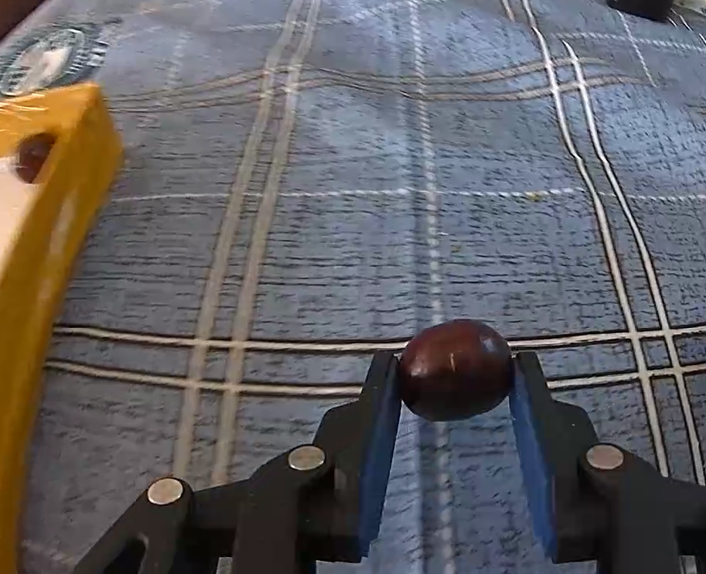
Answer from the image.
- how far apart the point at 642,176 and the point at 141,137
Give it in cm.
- Approx. 26.0 cm
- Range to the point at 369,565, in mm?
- Approx. 121 mm
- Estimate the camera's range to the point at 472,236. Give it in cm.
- Approx. 18.1 cm
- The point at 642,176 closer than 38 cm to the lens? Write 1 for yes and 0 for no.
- 1
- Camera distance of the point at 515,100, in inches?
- Approx. 8.9 in
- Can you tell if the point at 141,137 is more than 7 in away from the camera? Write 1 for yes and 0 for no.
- 1
